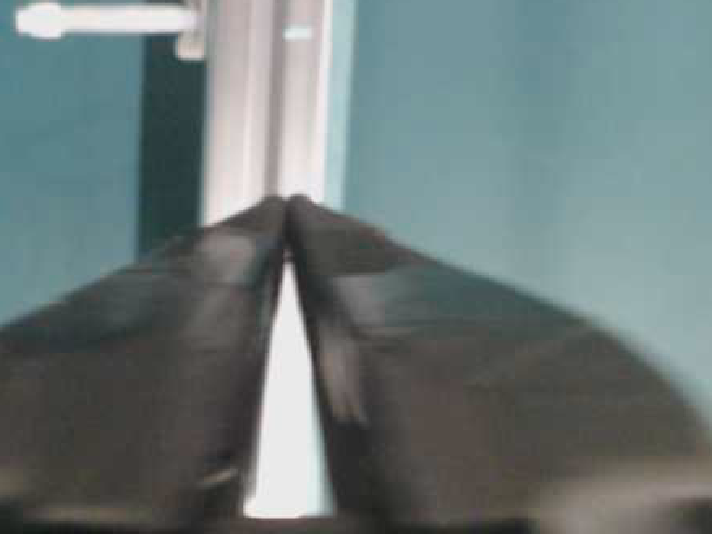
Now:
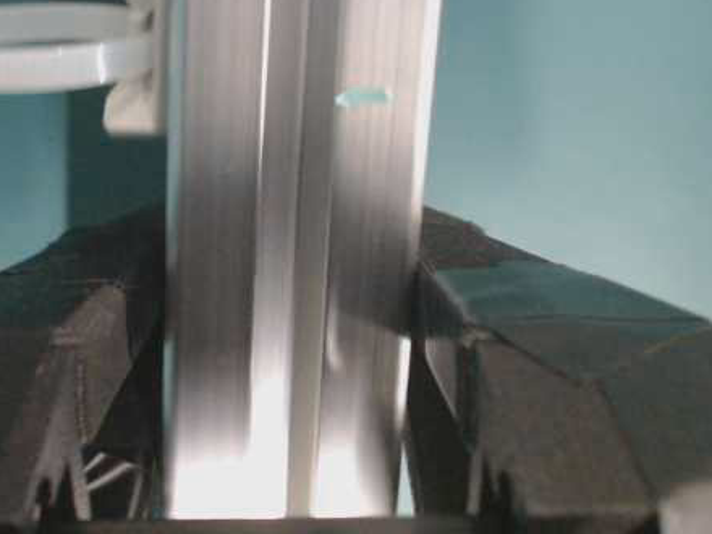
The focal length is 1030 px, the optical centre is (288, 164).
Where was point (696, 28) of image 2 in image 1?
[502, 30]
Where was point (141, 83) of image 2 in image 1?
[194, 35]
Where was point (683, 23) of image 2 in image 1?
[495, 27]
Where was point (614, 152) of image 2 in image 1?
[460, 104]
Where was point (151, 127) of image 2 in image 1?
[200, 55]
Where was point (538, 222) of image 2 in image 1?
[418, 147]
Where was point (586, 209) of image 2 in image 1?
[446, 139]
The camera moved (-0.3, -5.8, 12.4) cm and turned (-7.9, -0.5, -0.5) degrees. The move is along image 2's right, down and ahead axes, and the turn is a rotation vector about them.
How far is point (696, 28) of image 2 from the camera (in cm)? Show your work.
In image 1: (502, 30)
Lens distortion: small
Corrected for the turn = (502, 30) rotated by (7.9, 0.5, 0.5) degrees = (519, -116)
Shift in x = 519 - 696 = -177 px
Pixels from centre = 519 - 288 = 231 px
Depth = (focal length × move right - pixels from centre × move ahead) / shift = (1030 × (-0.3) - 231 × 12.4) / (-177) = (-309 - 2864.4) / (-177) = -3173.4 / (-177) = 17.9 cm
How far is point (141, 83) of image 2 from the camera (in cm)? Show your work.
In image 1: (194, 35)
Lens distortion: small
Corrected for the turn = (194, 35) rotated by (7.9, 0.5, 0.5) degrees = (202, -113)
Shift in y = -113 - 83 = -196 px
Pixels from centre = -113 - 164 = -277 px
Depth = (focal length × move down - pixels from centre × move ahead) / shift = (1030 × (-5.8) - (-277) × 12.4) / (-196) = (-5974 - (-3434.8)) / (-196) = -2539.2 / (-196) = 13.0 cm
